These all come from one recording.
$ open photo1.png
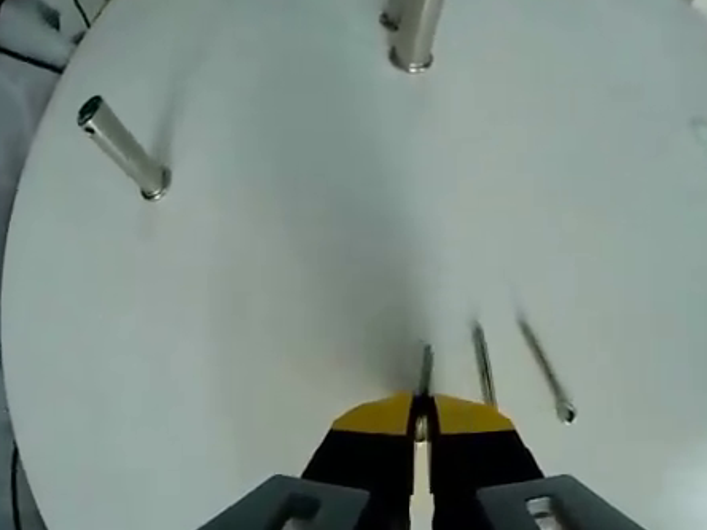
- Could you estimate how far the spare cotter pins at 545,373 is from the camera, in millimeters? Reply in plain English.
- The spare cotter pins at 545,373 has a depth from the camera of 123 millimeters.
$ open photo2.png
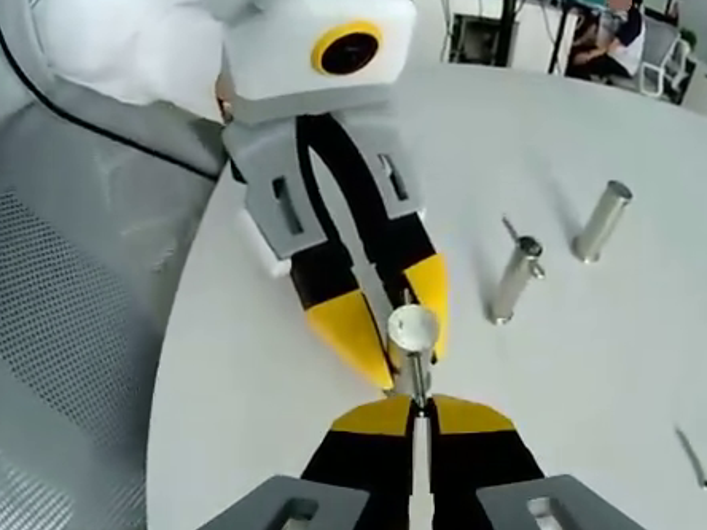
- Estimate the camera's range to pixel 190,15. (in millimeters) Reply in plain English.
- The depth of pixel 190,15 is 141 millimeters.
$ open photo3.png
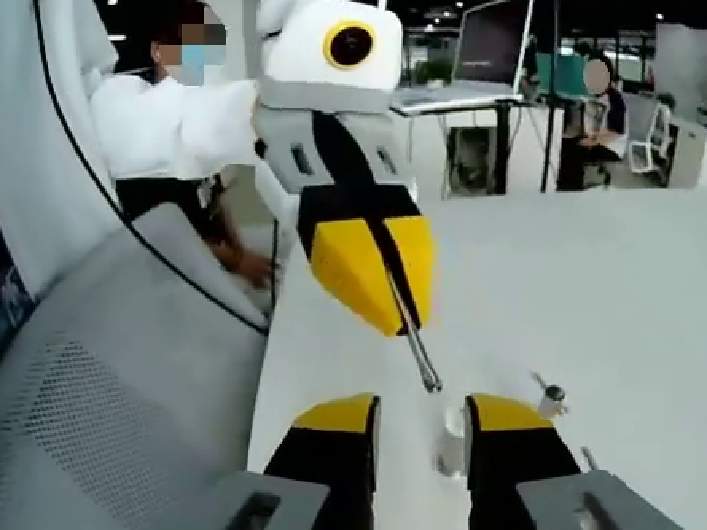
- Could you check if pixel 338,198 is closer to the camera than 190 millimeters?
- Yes
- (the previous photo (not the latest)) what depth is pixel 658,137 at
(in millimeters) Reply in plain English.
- The distance between the lens and pixel 658,137 is 328 millimeters.
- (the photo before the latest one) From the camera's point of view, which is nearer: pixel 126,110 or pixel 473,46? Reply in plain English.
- Of pixel 126,110 and pixel 473,46, the shallower in depth is pixel 126,110.
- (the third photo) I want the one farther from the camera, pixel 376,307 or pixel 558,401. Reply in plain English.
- As for pixel 376,307 and pixel 558,401, the farther away is pixel 558,401.
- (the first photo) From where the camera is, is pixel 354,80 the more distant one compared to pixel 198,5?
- No
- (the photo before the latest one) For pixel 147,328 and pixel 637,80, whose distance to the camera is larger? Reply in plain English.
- Between pixel 147,328 and pixel 637,80, the one lying at greater depth is pixel 637,80.
